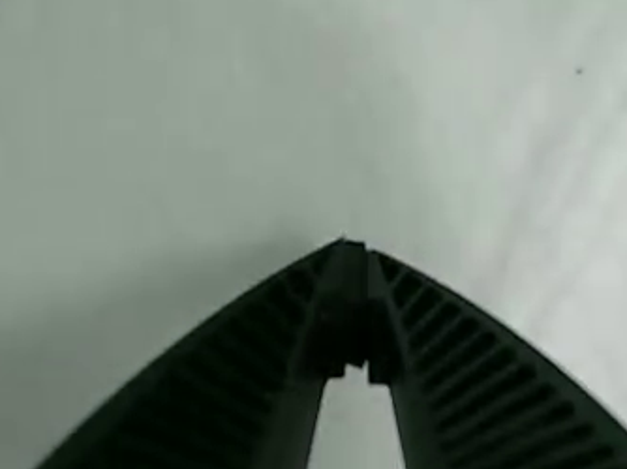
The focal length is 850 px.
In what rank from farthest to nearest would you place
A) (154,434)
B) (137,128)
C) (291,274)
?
(137,128)
(291,274)
(154,434)

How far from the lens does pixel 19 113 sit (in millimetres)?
145

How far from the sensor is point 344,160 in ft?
0.439

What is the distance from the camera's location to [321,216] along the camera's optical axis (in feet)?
0.448

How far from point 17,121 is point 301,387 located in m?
0.074

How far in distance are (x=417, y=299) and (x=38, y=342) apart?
0.237 ft

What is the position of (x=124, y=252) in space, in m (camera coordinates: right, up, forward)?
(-0.031, -0.003, 0.146)

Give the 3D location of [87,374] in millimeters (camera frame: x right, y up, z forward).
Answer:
(-38, -23, 151)

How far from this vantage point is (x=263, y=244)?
5.50 inches

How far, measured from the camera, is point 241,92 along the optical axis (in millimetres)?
136

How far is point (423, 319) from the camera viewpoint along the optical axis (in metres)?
0.108

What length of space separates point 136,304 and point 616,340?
0.078 m

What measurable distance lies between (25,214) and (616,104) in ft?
0.321

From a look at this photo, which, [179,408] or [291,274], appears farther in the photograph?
[291,274]

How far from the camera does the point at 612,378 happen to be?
5.14 inches

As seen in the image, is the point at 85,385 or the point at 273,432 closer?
the point at 273,432

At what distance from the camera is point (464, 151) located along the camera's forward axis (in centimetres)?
12.9

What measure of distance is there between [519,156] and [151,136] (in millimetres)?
59

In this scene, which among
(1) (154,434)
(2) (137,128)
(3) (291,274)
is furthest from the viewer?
(2) (137,128)

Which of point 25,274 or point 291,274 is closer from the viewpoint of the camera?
point 291,274

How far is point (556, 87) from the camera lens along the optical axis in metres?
0.124

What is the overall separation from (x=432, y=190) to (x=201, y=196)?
0.124 ft

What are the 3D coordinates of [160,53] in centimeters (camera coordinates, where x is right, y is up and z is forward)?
(-2.5, 2.9, 13.8)
